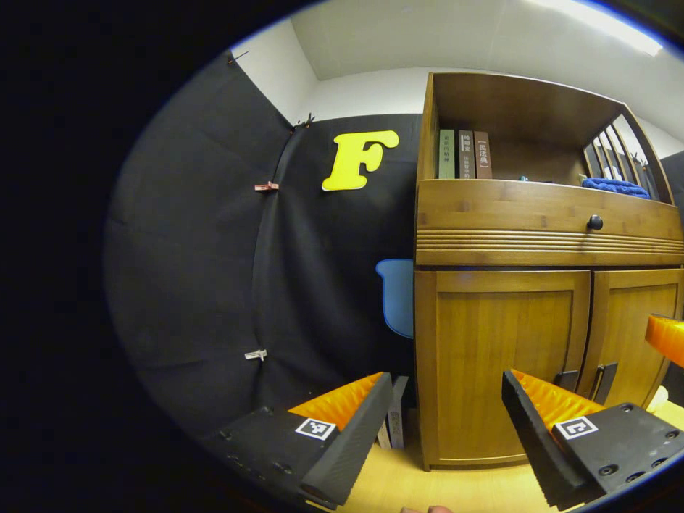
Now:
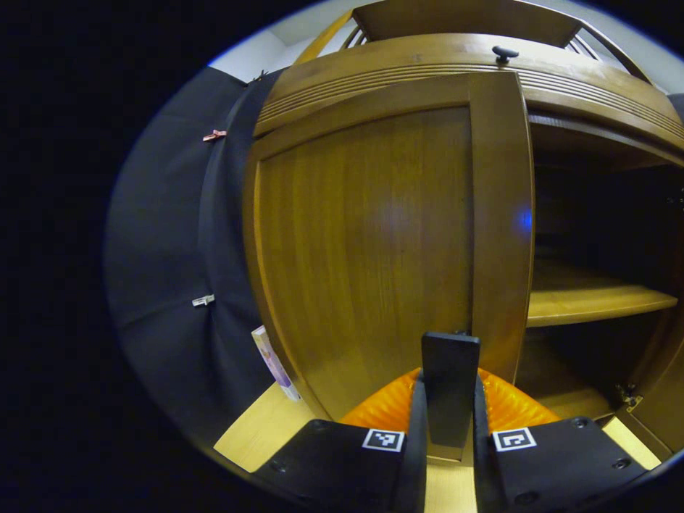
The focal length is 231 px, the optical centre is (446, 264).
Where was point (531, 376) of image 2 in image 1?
hidden
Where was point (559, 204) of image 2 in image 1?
hidden
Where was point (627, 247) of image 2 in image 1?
hidden
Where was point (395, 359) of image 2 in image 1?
hidden
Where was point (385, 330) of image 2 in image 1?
hidden
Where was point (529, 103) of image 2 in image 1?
[600, 265]
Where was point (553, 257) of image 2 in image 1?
hidden
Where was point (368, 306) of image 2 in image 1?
hidden
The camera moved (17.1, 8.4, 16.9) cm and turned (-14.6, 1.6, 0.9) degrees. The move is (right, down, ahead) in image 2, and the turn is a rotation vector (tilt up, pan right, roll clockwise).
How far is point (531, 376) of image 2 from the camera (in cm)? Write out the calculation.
In image 1: hidden, so can't triangulate
Estimated depth ≈ 45.7 cm
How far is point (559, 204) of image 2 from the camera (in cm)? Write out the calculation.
In image 1: hidden, so can't triangulate
Estimated depth ≈ 50.0 cm
